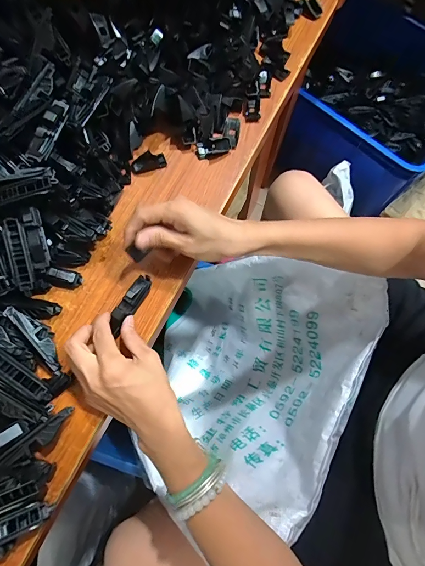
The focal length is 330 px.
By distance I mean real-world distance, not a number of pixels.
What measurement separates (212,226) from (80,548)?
707 millimetres

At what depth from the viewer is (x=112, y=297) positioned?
1.193 ft

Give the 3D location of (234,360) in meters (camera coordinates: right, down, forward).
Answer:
(0.045, 0.157, 0.665)

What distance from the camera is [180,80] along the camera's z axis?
15.15 inches

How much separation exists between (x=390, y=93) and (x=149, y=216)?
0.89 m

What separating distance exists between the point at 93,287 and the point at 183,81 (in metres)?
0.26

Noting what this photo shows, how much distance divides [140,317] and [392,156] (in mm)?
695

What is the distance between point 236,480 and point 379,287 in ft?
1.01

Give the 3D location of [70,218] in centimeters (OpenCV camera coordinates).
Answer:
(-14.9, -6.8, 34.6)

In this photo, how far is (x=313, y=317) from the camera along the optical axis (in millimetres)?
497

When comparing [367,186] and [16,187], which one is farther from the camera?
[367,186]

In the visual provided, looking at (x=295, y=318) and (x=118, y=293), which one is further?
(x=295, y=318)

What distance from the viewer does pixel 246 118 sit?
42.2cm

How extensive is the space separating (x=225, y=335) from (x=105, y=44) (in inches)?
20.97

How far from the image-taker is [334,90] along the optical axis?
36.37 inches

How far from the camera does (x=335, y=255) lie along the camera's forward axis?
358 millimetres

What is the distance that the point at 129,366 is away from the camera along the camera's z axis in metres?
0.29

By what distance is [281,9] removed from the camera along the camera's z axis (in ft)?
1.45

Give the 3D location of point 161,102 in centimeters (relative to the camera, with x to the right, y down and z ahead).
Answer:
(-5.8, -20.5, 37.4)

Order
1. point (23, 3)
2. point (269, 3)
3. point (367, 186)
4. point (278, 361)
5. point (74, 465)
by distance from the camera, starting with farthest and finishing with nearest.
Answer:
1. point (367, 186)
2. point (278, 361)
3. point (269, 3)
4. point (23, 3)
5. point (74, 465)

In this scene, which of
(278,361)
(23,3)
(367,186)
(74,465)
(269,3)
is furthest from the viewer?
(367,186)

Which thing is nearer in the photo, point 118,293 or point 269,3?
point 118,293

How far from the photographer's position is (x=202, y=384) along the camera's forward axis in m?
0.68
